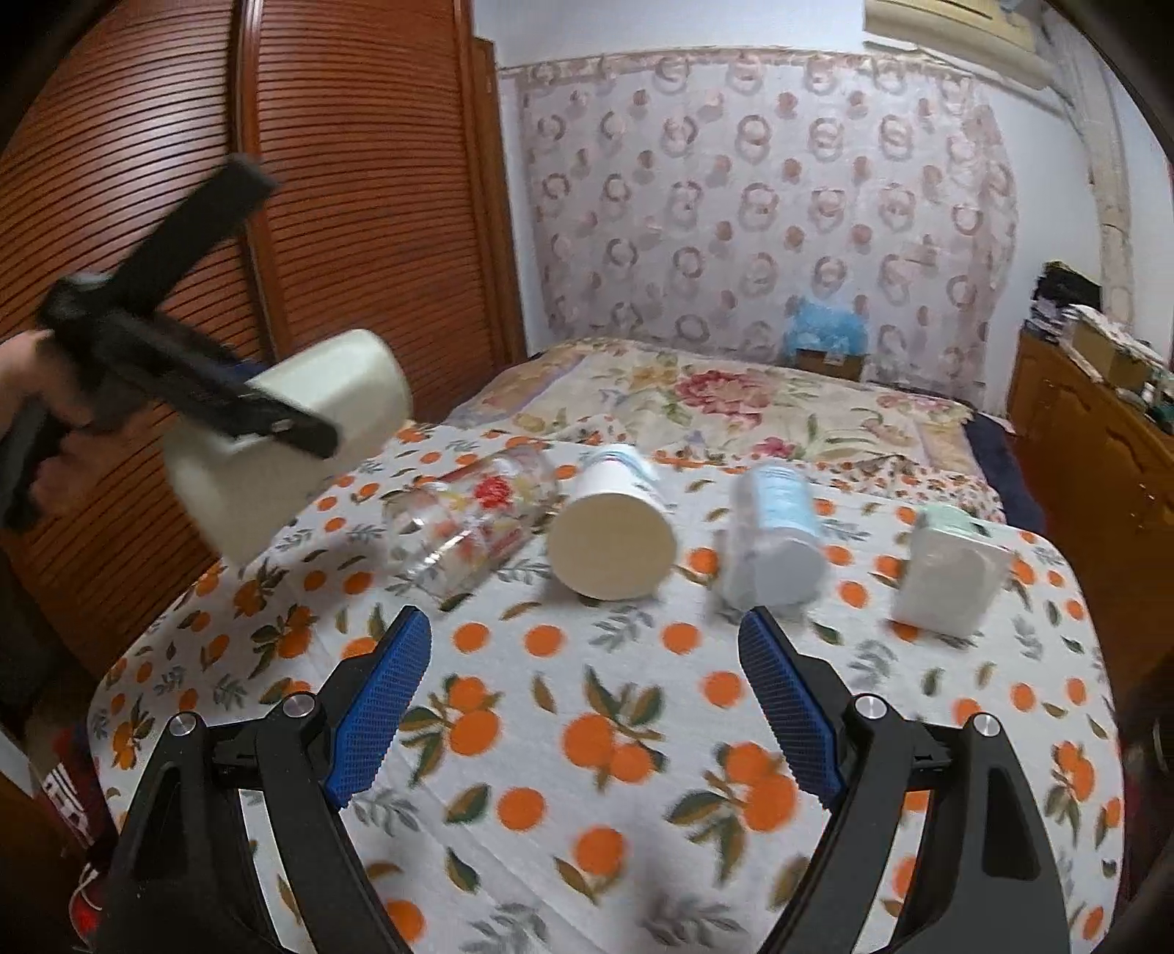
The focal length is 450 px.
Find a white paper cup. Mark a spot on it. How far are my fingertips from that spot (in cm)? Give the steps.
Where the fingertips would meet: at (587, 619), depth ≈ 12.9 cm
White paper cup: at (609, 541), depth ≈ 23.2 cm
Forward = object depth − fingertip depth = 23.2 − 12.9 = 10.3 cm
Right of the fingertips ≈ 1.2 cm
Down from the fingertips ≈ -1.2 cm
Straight-line distance = √(forward² + right² + down²) = √(10.3² + 1.2² + (-1.2)²) = 10.4 cm
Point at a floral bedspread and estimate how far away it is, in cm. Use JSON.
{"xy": [674, 402], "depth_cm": 112.2}
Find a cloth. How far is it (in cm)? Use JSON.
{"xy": [585, 783], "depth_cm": 16.5}
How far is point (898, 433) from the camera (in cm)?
92.2
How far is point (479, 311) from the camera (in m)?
1.243
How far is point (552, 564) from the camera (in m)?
0.244
